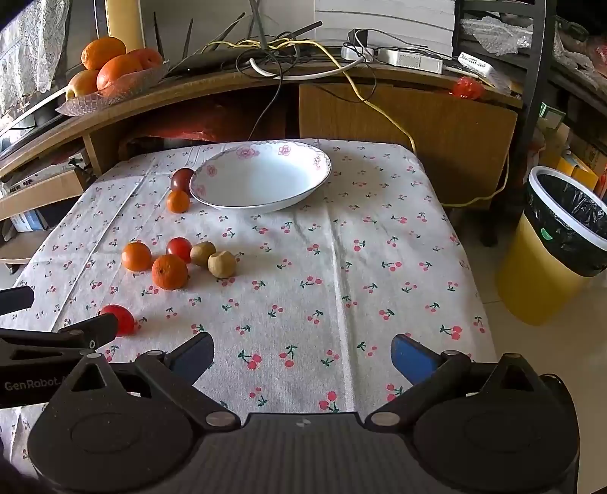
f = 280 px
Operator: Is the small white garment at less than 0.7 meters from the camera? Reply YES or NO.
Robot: Not in the image.
Operator: Okay, the point at (332,127) versus the point at (481,194): which one's closer to the camera?
Robot: The point at (332,127).
Operator: Point to a white floral bowl.
Robot: (262,177)
